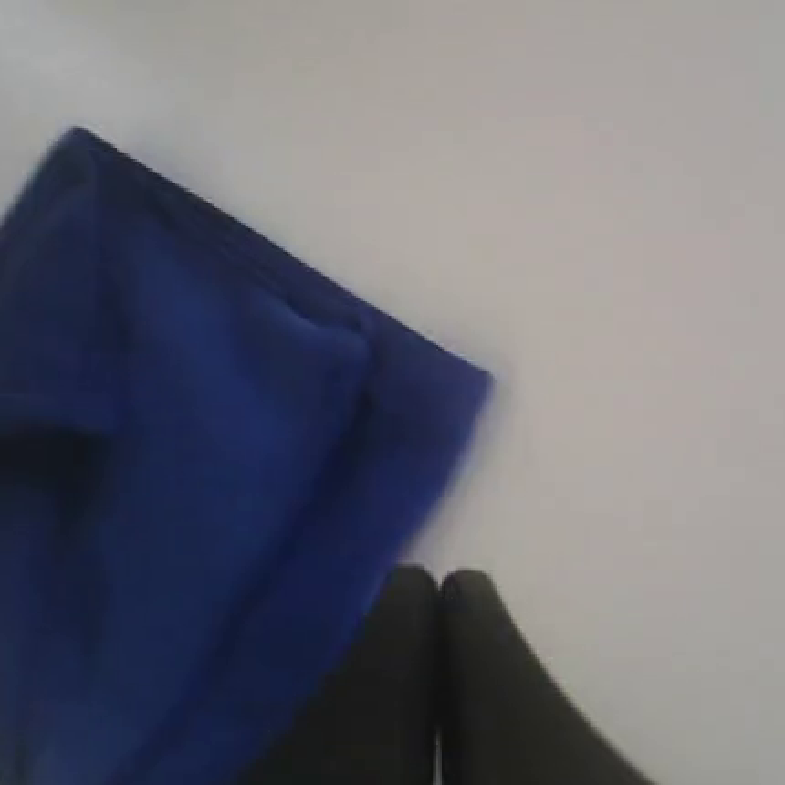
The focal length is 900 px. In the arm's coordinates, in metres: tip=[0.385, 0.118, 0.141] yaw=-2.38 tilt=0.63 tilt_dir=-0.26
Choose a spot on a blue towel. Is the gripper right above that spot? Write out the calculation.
Blue towel: at (152, 464)
Spot straight below the gripper: (601, 600)
Gap right in the picture ≈ -0.140 m
Gap up in the picture ≈ 0.038 m
Picture right, in the arm's axes = (cos(yaw), sin(yaw)) = (cos(-2.38), sin(-2.38)) = (-0.724, -0.690)
Picture up, in the arm's axes = (-sin(yaw), cos(yaw)) = (0.690, -0.724)
Move = gap right · picture right + gap up · picture up = -0.140 · (-0.724, -0.690) + 0.038 · (0.690, -0.724) = (0.128, 0.069) m
New position = tip + move = (0.385, 0.118) + (0.128, 0.069) = (0.513, 0.187) m
Distance to move = √(0.128² + 0.069²) = 0.145 m
Lined up (within 0.02 m)? 0.145 ≥ 0.02, so no
